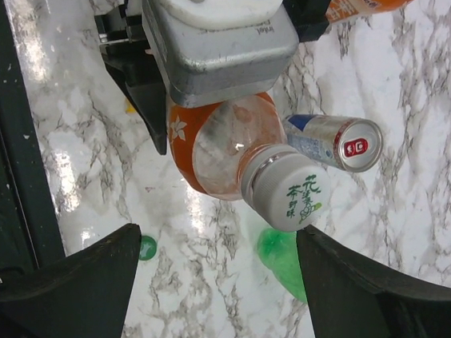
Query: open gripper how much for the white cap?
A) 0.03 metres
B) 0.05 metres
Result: A) 0.03 metres
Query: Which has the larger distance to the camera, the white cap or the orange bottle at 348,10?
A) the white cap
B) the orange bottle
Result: B) the orange bottle
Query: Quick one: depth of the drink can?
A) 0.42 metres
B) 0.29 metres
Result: B) 0.29 metres
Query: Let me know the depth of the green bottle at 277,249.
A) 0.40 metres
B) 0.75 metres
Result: A) 0.40 metres
